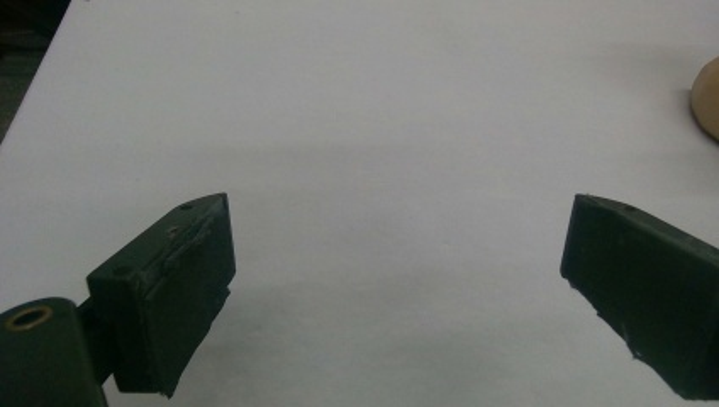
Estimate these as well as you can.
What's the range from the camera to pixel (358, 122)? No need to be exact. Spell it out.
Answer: one hundred sixty-five millimetres
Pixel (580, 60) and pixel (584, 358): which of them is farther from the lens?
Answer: pixel (580, 60)
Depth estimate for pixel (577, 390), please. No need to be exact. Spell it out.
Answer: one hundred twelve millimetres
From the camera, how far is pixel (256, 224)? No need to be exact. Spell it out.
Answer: one hundred twenty-seven millimetres
